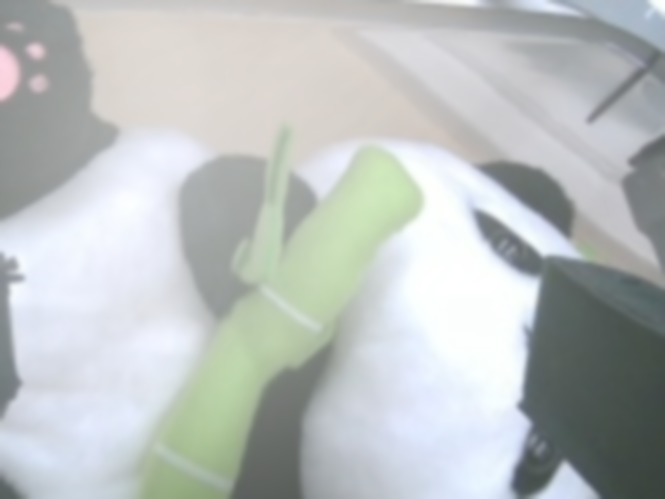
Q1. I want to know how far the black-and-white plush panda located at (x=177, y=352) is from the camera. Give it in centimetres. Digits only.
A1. 14.7

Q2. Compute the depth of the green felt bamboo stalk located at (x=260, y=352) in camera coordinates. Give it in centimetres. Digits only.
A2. 14.3

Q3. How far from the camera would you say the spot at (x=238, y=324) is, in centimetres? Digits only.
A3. 14.3

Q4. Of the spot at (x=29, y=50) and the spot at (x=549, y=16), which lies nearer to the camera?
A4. spot at (x=29, y=50)

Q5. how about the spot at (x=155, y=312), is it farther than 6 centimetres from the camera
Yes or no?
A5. yes

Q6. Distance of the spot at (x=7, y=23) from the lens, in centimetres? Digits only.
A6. 13.5

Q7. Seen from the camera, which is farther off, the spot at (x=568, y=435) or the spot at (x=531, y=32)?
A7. spot at (x=531, y=32)

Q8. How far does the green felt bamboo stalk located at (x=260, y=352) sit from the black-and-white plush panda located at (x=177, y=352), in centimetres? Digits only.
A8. 2.0

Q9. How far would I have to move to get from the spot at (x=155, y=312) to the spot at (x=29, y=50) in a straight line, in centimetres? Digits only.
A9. 6.4

